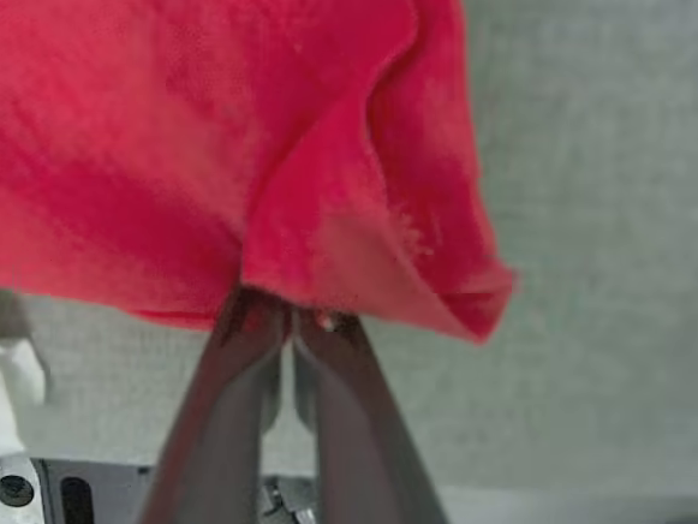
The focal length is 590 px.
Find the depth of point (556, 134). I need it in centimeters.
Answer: Approx. 9cm.
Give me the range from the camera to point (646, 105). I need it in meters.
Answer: Approx. 0.09m.
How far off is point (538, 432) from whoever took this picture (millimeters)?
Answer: Approx. 118mm.
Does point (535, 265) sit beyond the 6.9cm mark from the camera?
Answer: Yes.
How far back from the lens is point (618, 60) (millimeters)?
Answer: Approx. 89mm.
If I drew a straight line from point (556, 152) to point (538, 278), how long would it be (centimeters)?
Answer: Approx. 2cm.
